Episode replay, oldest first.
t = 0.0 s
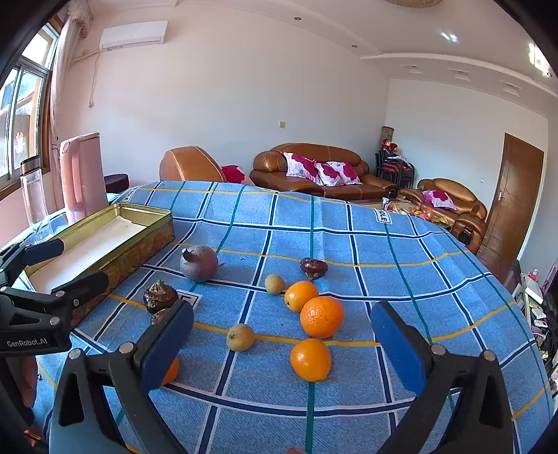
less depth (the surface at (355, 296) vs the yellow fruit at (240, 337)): The yellow fruit at (240, 337)
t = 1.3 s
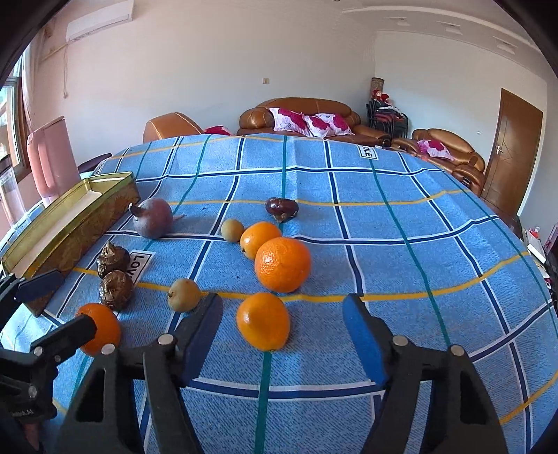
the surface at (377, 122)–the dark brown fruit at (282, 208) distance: 3793 mm
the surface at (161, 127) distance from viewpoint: 1069 mm
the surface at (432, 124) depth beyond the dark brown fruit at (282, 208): 2350 mm
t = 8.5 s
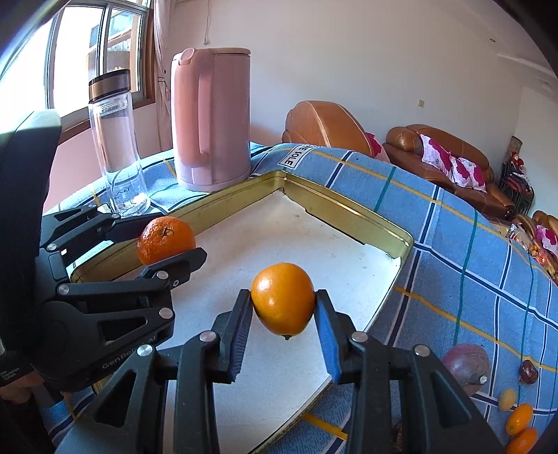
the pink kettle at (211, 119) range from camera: 242 mm
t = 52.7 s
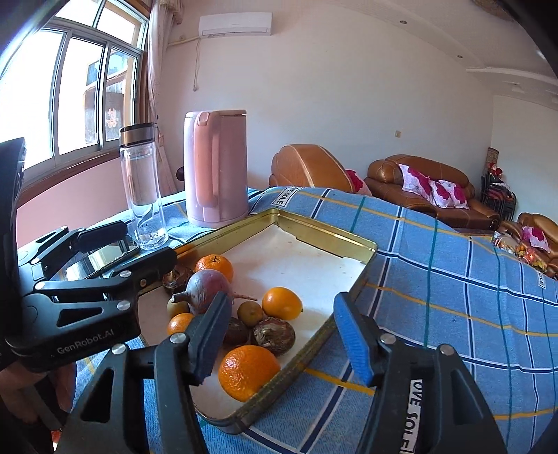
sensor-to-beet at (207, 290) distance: 187 mm
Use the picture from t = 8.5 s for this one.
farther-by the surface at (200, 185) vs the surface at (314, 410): 193 mm
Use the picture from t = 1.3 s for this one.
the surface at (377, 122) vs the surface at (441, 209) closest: The surface at (441, 209)
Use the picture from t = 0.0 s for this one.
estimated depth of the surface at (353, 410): 131 mm
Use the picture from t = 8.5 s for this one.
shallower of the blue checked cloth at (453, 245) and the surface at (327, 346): The surface at (327, 346)
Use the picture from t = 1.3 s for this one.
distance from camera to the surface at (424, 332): 137 mm
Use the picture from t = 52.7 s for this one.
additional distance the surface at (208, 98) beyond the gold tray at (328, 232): 1529 mm
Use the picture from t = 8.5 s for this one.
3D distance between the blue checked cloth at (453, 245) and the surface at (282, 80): 2243 mm
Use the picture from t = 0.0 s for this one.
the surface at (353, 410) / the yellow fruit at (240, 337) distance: 122 mm
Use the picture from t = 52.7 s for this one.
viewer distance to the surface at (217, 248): 301 mm
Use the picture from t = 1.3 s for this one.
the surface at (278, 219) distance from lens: 255 mm
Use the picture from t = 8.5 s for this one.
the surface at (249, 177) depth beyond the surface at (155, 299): 241 mm
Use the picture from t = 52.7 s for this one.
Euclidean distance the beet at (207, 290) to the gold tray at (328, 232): 203 mm
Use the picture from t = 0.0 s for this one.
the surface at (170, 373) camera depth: 138 mm
